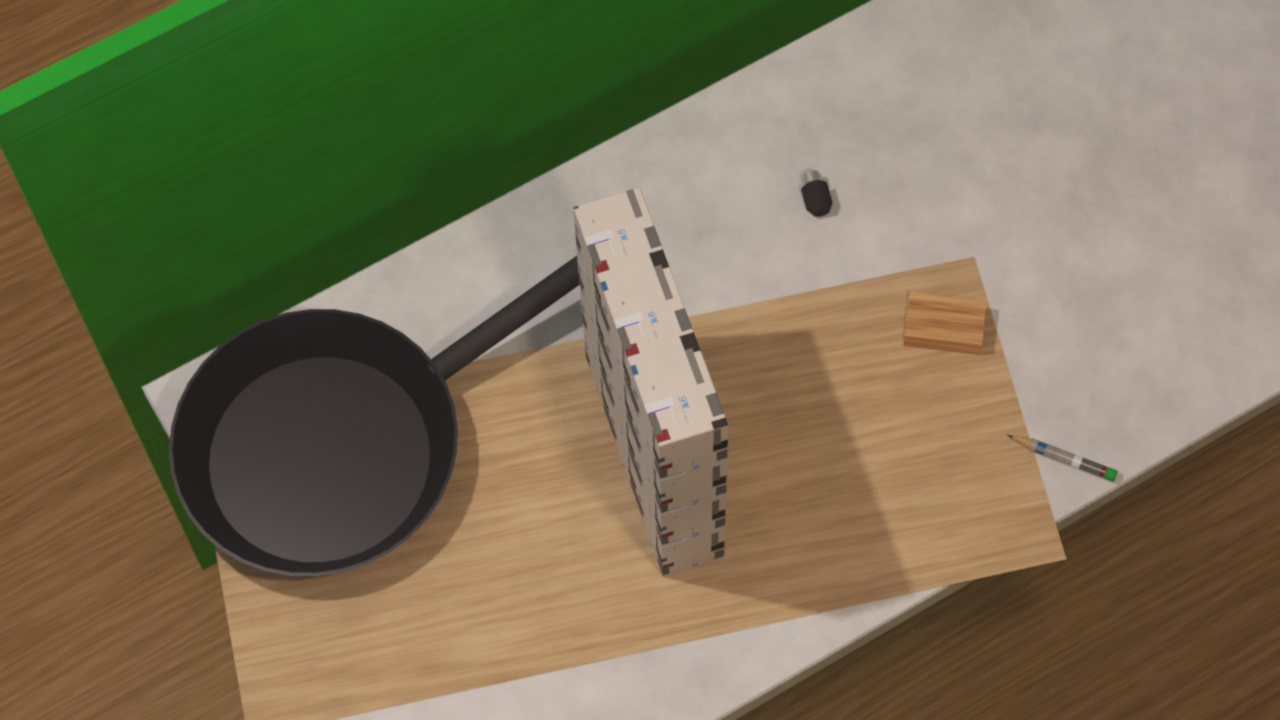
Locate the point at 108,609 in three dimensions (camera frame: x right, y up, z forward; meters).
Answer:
(-0.606, -0.285, 3.176)

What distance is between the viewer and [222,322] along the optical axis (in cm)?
271.8

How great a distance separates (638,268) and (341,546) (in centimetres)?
39.6

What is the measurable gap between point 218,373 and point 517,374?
0.829ft

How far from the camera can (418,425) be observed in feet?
7.73

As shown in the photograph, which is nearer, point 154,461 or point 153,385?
point 153,385

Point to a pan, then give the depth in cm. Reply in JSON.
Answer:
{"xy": [326, 434], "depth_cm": 235.3}

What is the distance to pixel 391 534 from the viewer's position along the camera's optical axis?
231.3 centimetres

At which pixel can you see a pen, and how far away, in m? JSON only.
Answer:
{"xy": [1067, 457], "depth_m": 2.327}

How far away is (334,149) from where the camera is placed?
255.6 centimetres

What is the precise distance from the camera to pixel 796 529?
91.17 inches

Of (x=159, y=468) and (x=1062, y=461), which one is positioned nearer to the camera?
(x=1062, y=461)

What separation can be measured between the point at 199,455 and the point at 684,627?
17.02 inches

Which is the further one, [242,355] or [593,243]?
[242,355]

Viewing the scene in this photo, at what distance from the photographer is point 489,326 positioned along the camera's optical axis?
7.662ft

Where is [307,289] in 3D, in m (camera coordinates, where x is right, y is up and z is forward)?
(-0.329, 0.070, 2.757)

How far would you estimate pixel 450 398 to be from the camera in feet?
7.61

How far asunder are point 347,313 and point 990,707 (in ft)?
3.54

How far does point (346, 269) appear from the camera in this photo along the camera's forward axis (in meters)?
2.77
